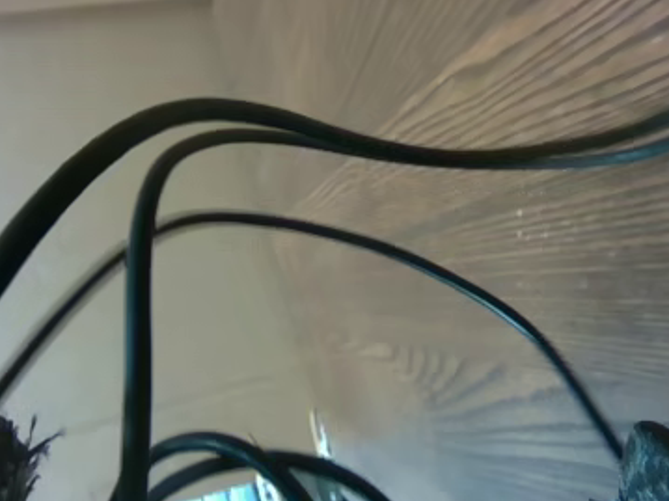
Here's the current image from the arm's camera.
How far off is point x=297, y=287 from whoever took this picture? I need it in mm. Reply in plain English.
864 millimetres from the camera.

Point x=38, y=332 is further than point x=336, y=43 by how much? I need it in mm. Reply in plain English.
Point x=38, y=332 is 401 millimetres farther back.

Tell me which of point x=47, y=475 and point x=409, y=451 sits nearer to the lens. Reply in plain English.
That's point x=409, y=451.

